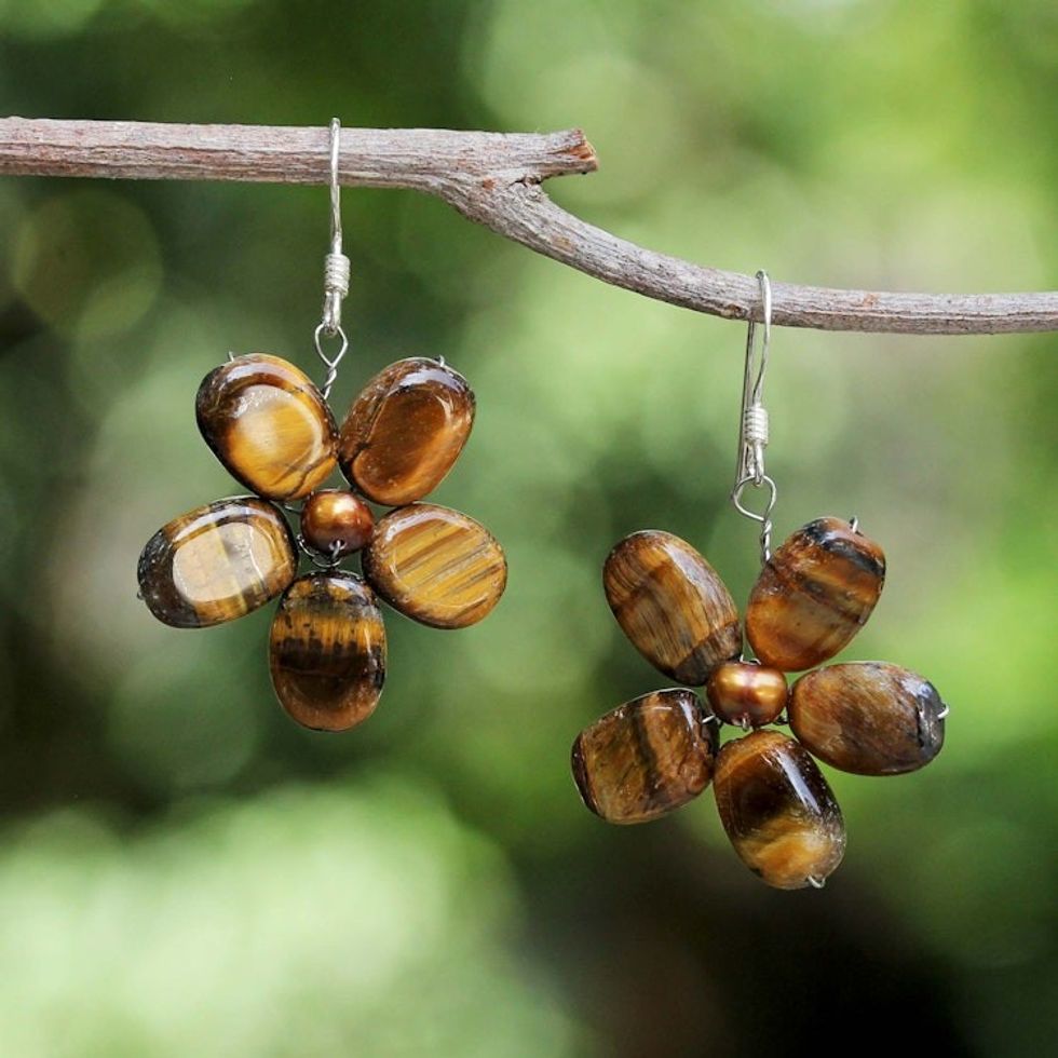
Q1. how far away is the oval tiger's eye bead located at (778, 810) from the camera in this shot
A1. 185 millimeters

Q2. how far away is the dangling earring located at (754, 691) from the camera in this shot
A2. 190 millimeters

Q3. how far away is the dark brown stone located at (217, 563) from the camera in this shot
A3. 185 millimeters

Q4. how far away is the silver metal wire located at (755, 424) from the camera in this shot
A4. 197 millimeters

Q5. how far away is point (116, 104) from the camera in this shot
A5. 262 millimeters

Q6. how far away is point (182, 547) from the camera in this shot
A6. 184 millimeters

